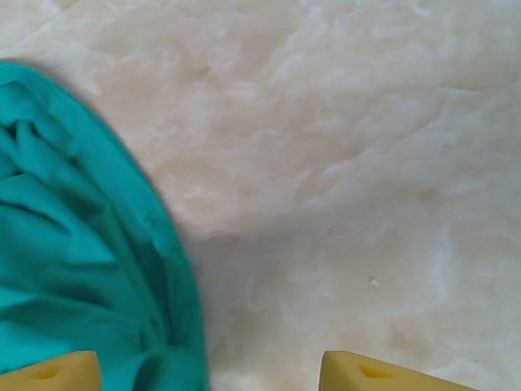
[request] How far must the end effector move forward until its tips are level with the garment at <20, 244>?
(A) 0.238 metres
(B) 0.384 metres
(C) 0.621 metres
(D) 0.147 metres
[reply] D
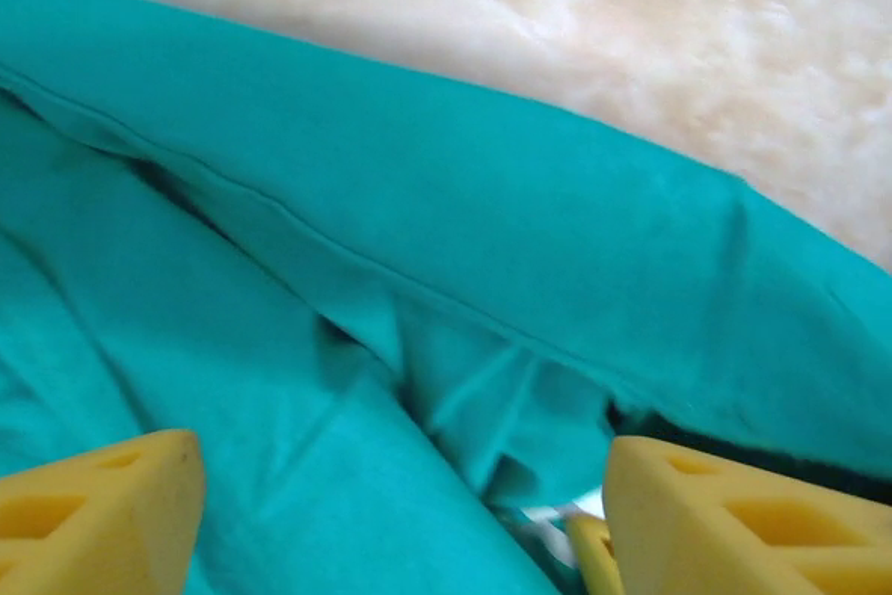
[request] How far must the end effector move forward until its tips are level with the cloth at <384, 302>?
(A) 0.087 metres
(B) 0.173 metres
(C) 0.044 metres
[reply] A
